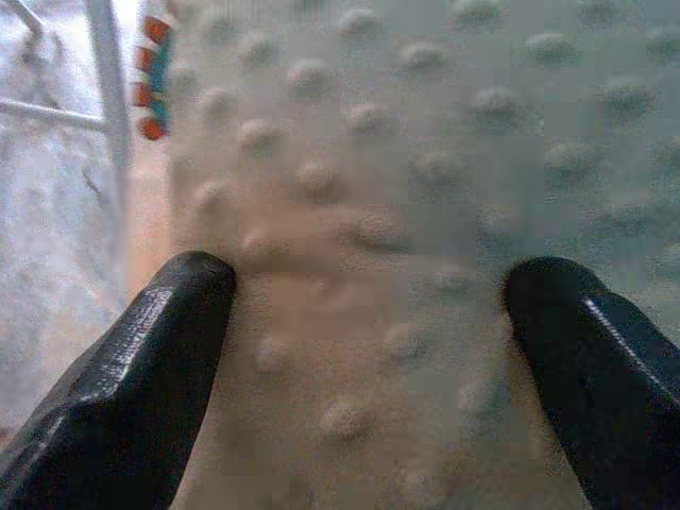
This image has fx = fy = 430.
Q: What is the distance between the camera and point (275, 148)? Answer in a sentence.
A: Point (275, 148) has a depth from the camera of 9.9 cm.
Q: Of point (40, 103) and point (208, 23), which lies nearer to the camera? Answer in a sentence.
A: Comparing how far point (40, 103) and point (208, 23) are from the camera, the nearer is point (208, 23).
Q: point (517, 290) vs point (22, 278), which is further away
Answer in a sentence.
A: Out of point (517, 290) and point (22, 278), the one further from the camera is point (22, 278).
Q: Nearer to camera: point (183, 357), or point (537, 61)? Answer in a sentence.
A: Looking at point (183, 357) and point (537, 61), the camera sits closer to point (183, 357).
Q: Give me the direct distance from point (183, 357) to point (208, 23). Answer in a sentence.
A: The distance of point (183, 357) from point (208, 23) is about 8.1 cm.
